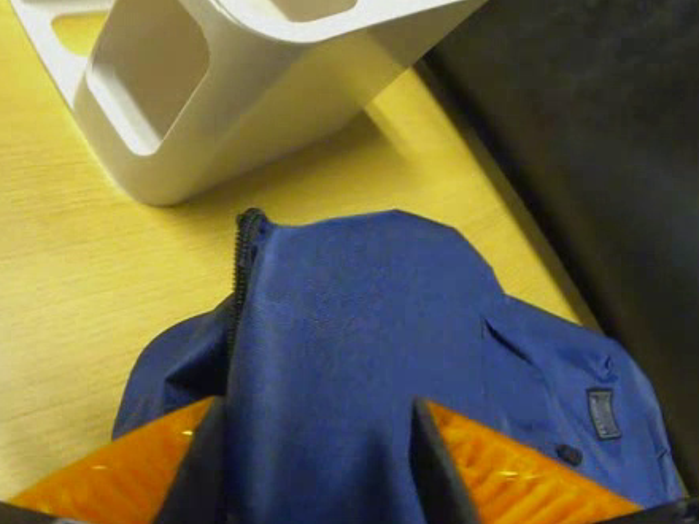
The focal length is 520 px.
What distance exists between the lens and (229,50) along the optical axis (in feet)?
0.549

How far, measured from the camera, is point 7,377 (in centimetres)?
17.0

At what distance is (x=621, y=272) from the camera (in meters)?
0.482

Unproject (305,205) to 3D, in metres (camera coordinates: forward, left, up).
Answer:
(0.347, 0.030, 0.044)

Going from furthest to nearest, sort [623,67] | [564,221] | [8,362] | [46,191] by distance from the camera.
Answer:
[564,221] > [623,67] > [46,191] > [8,362]

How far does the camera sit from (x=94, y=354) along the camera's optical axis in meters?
0.201

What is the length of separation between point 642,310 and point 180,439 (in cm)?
50.5

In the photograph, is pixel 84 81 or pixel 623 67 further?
pixel 623 67

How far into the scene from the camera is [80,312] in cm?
20.5

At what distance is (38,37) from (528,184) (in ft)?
1.610

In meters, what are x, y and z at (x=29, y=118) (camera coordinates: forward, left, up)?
(0.218, 0.169, 0.079)

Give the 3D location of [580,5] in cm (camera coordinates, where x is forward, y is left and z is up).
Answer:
(37.4, -21.7, 25.9)

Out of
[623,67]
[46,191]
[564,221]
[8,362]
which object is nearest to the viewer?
[8,362]

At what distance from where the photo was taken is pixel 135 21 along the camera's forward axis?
0.193 meters

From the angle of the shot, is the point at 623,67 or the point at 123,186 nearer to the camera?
the point at 123,186

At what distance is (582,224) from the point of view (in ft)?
1.627

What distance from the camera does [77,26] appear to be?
9.92 inches

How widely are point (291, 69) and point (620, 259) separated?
433mm

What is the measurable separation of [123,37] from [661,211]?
1.548ft

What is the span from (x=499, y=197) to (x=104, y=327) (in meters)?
0.439

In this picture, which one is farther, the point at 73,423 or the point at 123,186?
the point at 123,186

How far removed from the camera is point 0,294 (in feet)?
0.595

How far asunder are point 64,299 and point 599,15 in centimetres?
48.0
